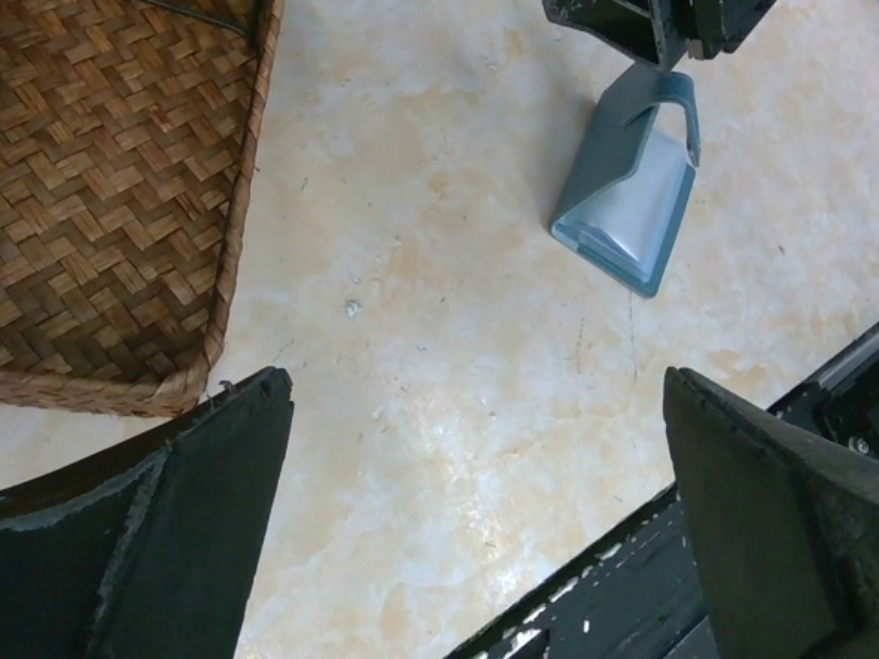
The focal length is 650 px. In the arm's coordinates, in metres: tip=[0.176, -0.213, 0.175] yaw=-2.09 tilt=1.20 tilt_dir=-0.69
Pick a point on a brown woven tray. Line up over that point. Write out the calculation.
Brown woven tray: at (36, 252)
Spot straight below the gripper: (327, 439)
Error right in the picture ~ -0.125 m
Error up in the picture ~ 0.067 m
Picture right, in the arm's axes = (cos(yaw), sin(yaw)) = (cos(-2.09), sin(-2.09)) = (-0.496, -0.868)
Picture up, in the arm's axes = (-sin(yaw), cos(yaw)) = (0.868, -0.496)
Move = error right * picture right + error up * picture up = -0.125 * (-0.496, -0.868) + 0.067 * (0.868, -0.496) = (0.120, 0.075) m
Target = tip + move = (0.176, -0.213) + (0.120, 0.075) = (0.296, -0.138) m
Length of the move = sqrt(0.120**2 + 0.075**2) = 0.142 m
Lined up to begin with (within 0.02 m)? 0.142 >= 0.02, so no
